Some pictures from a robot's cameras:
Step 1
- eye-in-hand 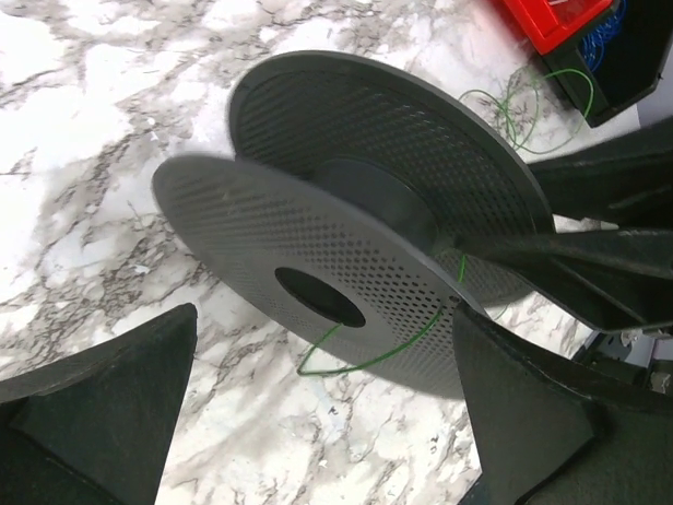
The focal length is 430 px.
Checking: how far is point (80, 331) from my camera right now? 0.265 meters
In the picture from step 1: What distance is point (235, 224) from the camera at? 0.195 meters
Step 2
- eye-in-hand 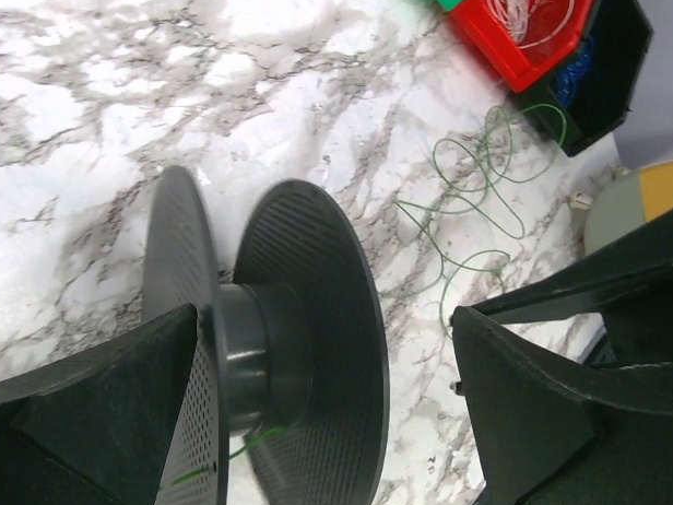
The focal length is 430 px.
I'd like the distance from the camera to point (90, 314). 0.287 meters
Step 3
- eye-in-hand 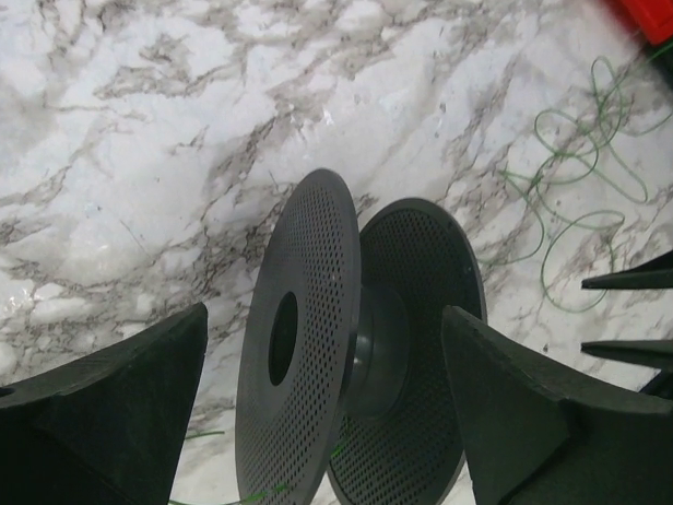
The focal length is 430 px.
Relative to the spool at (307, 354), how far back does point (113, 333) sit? 0.106 meters
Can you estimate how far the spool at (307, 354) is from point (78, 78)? 0.245 meters
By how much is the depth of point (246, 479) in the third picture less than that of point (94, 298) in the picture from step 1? 0.039 meters
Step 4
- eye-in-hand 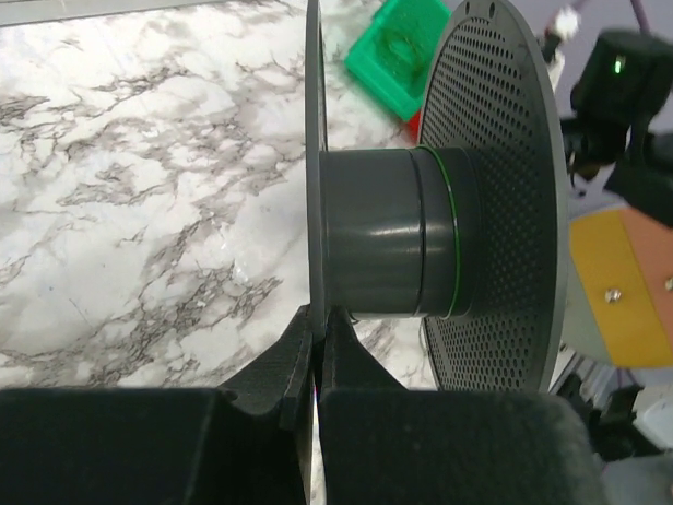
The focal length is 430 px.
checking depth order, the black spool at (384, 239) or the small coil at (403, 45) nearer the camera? The black spool
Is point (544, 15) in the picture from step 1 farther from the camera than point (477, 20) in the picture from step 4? Yes
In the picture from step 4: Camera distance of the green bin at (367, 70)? 0.577 meters
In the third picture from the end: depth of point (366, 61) 0.401 meters
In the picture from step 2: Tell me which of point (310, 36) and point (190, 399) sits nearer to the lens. Point (190, 399)
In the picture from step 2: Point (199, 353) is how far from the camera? 0.153 meters
